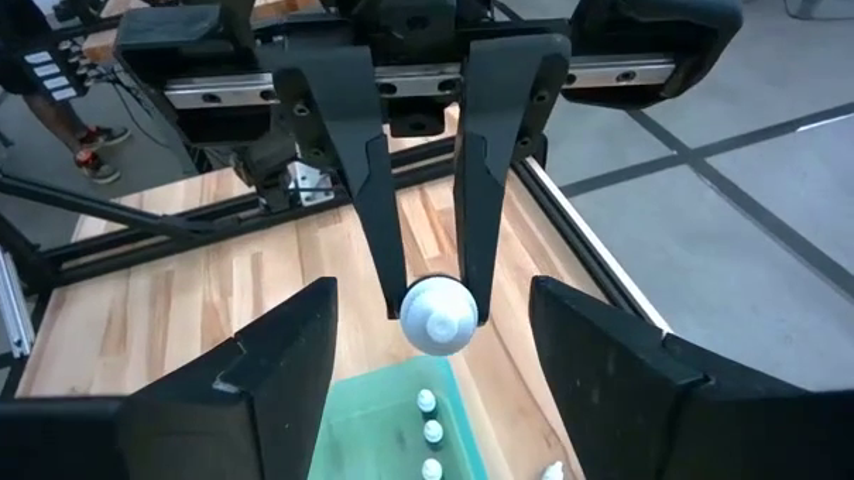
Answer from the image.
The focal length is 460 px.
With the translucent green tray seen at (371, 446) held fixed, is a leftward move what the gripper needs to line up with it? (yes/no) Yes.
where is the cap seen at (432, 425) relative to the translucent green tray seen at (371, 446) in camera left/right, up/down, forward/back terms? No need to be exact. Right 2 inches, then up 1 inch, then back 1 inch.
